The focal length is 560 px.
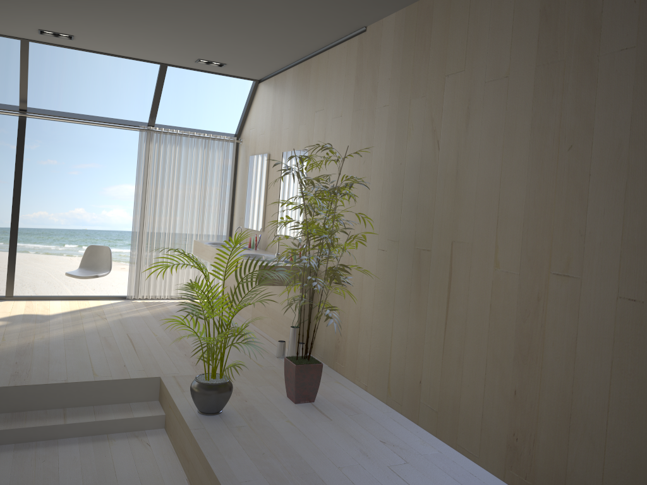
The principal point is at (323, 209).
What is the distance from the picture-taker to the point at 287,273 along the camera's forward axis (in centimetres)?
365

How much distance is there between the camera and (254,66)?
19.8ft

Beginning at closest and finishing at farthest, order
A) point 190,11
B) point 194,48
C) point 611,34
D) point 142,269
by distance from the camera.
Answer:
point 611,34, point 190,11, point 194,48, point 142,269

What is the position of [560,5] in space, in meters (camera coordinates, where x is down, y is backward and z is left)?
(-0.98, -2.71, -1.14)

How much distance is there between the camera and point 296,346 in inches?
182

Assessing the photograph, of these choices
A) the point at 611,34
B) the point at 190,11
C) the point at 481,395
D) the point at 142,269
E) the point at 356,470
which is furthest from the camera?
the point at 142,269

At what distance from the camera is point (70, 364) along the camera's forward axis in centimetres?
415

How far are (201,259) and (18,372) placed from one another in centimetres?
323

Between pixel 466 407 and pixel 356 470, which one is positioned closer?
pixel 356 470

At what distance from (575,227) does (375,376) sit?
1958 mm

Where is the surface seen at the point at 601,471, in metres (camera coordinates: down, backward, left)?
(1.10, -2.35, -1.17)

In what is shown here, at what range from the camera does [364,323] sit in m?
4.15

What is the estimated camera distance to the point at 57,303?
6247mm

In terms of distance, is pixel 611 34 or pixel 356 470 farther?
pixel 356 470

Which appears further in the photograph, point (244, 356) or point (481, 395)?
point (244, 356)

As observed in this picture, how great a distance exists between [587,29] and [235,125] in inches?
594

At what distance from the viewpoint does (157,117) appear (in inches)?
651

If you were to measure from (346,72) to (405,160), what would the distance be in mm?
1242

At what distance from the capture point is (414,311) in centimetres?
359

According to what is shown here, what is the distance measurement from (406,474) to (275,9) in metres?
3.23

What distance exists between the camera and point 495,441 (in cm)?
290

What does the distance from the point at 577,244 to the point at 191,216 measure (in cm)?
524

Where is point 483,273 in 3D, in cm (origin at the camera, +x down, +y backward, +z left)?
(35, -305, -87)
